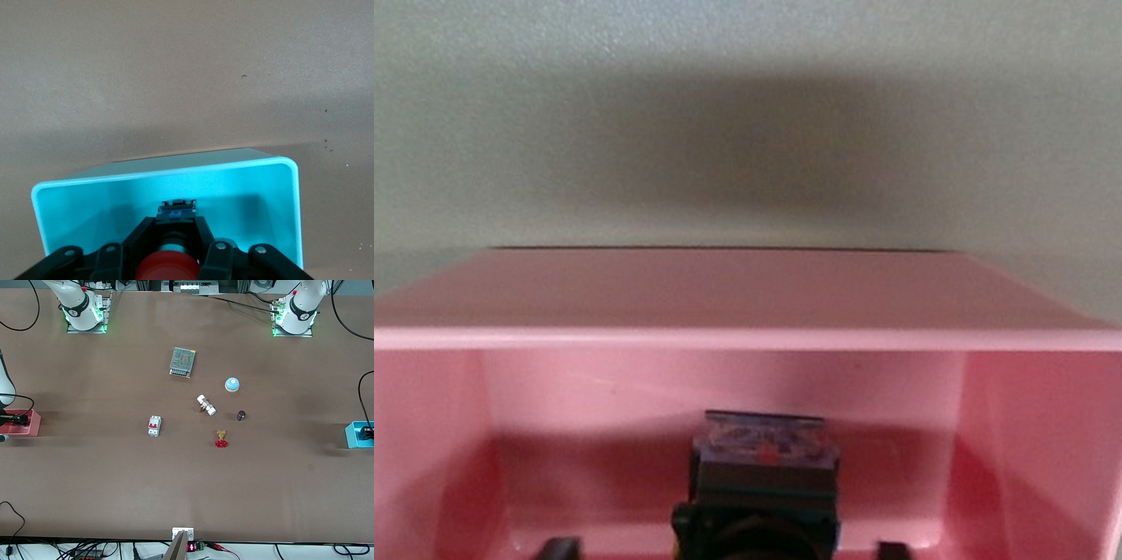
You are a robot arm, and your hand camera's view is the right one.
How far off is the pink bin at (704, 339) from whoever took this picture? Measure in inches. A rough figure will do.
Approx. 4 inches.

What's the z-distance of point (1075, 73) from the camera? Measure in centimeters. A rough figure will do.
Approx. 16 centimeters.

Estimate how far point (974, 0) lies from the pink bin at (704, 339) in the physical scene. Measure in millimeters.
Approx. 106 millimeters.

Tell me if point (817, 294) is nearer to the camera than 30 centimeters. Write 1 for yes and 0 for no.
1

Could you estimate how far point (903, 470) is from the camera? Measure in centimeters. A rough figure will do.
Approx. 20 centimeters.

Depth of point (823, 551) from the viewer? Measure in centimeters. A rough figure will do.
Approx. 14 centimeters.

